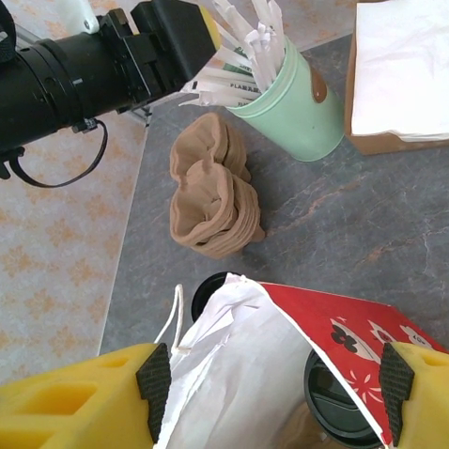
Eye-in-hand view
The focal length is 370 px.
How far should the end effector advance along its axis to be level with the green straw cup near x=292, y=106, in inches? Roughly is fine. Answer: 15in
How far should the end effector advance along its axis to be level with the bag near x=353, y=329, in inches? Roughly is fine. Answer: 5in
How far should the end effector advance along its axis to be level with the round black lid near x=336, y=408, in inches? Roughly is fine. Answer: 5in
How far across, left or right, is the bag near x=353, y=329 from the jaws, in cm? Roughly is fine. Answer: right 5cm
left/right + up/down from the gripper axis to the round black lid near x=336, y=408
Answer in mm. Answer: right 50mm / down 185mm
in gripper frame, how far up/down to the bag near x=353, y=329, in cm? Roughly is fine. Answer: down 10cm
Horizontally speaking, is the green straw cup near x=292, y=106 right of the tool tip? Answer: yes
